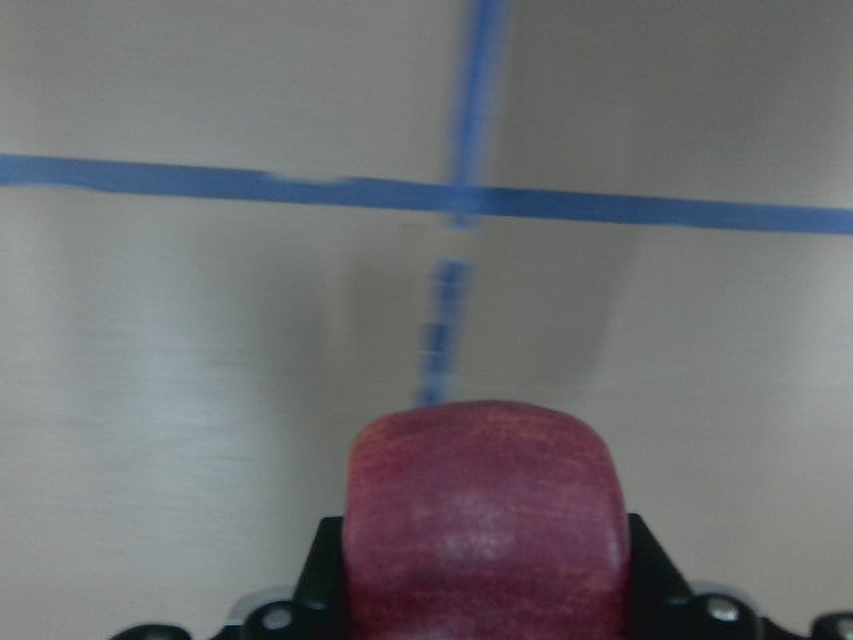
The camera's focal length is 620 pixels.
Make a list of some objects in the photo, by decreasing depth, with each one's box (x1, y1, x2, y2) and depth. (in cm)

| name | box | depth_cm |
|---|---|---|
| blue tape | [417, 259, 472, 405] | 22.0 |
| blue tape | [448, 0, 506, 228] | 20.6 |
| blue tape | [0, 155, 853, 235] | 19.5 |

